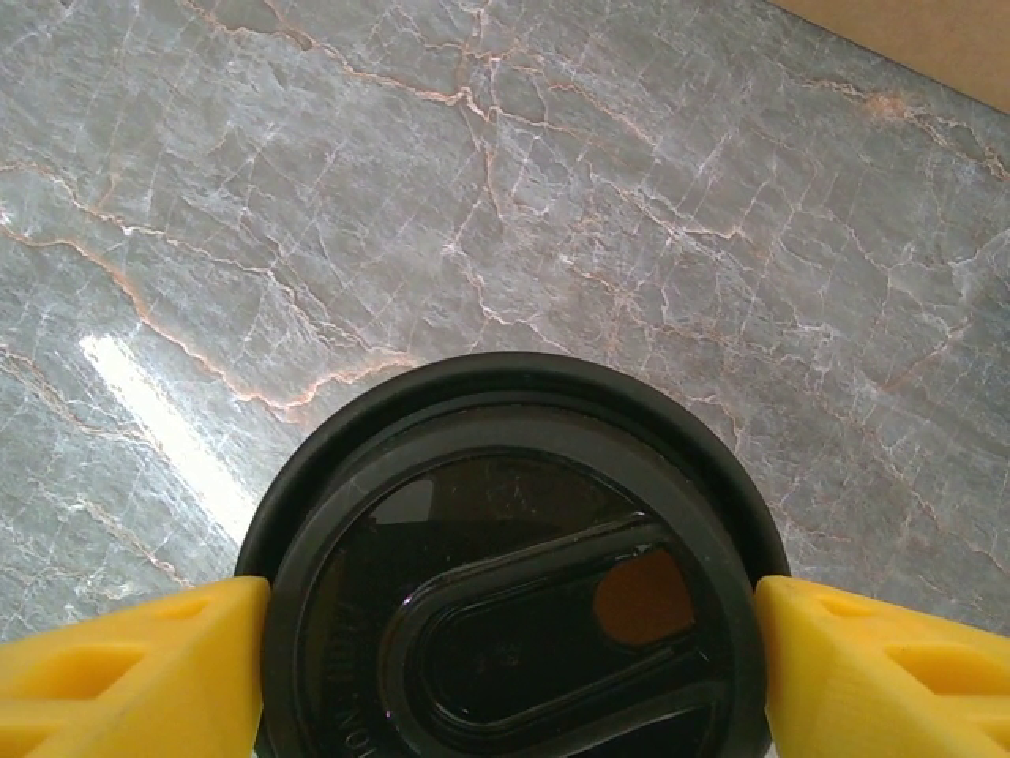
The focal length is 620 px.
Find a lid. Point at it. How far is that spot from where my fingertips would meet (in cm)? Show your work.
Where the fingertips would meet: pixel (513, 606), depth ≈ 9.3 cm
Lid: pixel (513, 551), depth ≈ 8.7 cm
Forward = object depth - fingertip depth = 8.7 - 9.3 = -0.6 cm
Right of the fingertips ≈ 0.0 cm
Down from the fingertips ≈ -1.0 cm
Straight-line distance = √(forward² + right² + down²) = √((-0.6)² + 0.0² + (-1.0)²) = 1.2 cm
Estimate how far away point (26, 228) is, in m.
0.205
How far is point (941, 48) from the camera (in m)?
0.205
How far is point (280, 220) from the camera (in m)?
0.209
